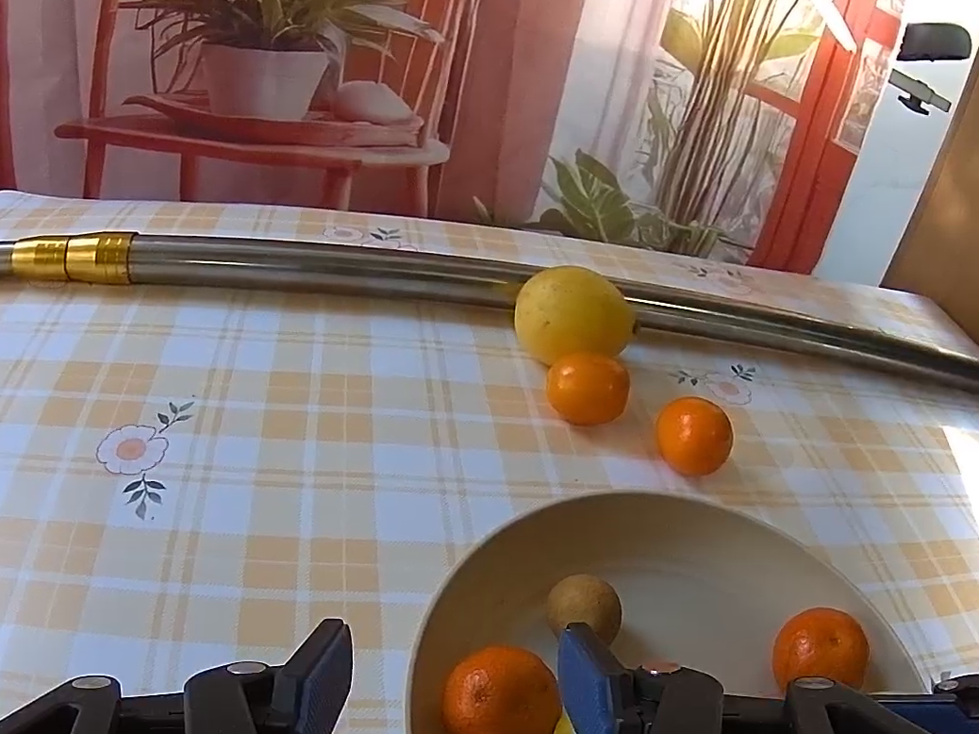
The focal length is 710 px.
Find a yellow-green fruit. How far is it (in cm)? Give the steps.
Pixel: (571, 309)
Edges: (515, 321), (629, 305)
Size in pixels = sqrt((629 - 515)^2 + (321 - 305)^2) = 115 px
Actual size ≈ 5.9 cm
Depth = focal length * actual size / size in pixels = 710 * 5.9 / 115 = 36.4 cm
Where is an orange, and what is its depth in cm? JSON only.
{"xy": [498, 693], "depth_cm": 18.7}
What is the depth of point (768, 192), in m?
0.749
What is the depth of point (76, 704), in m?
0.085
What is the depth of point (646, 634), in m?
0.245
